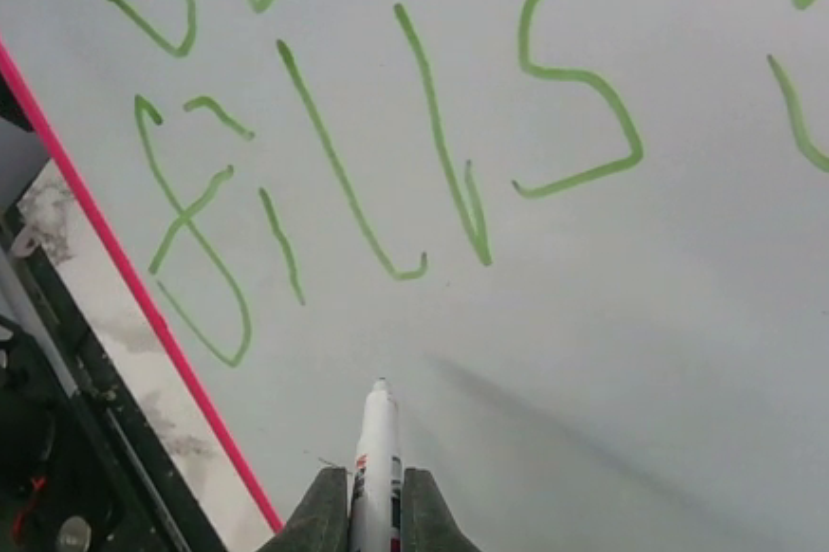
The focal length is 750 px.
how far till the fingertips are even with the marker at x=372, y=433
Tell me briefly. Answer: 16 mm from the fingertips.
